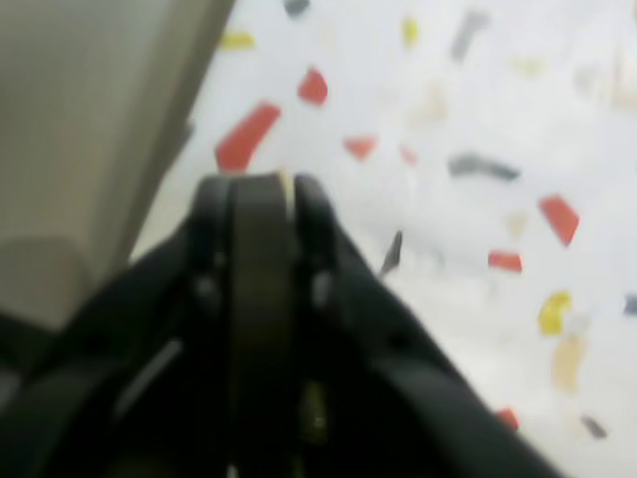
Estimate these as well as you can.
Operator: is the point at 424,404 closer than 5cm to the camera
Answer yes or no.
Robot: No.
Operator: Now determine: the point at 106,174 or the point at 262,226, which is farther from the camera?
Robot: point at 106,174
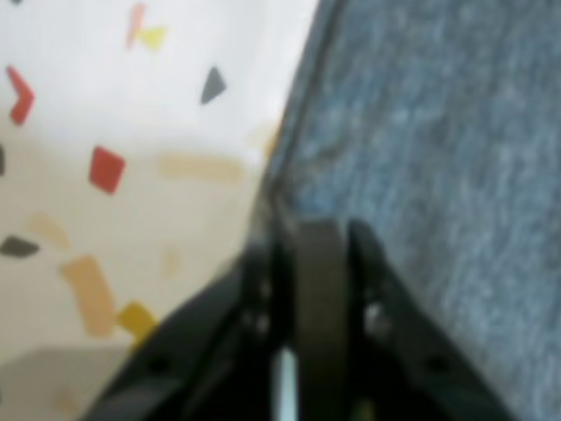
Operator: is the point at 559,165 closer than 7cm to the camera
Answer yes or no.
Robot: No.
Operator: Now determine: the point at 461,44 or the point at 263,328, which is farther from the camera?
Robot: point at 461,44
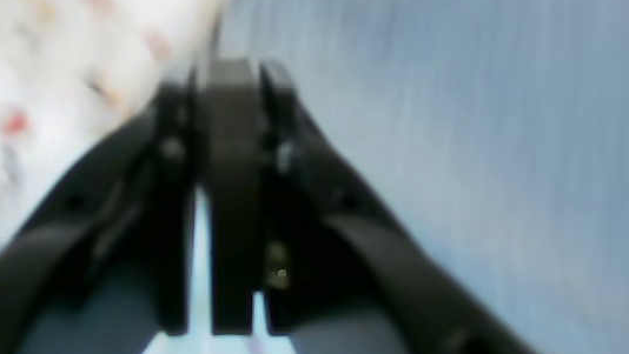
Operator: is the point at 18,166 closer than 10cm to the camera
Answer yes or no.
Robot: No.
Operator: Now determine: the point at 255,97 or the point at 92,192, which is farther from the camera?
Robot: point at 255,97
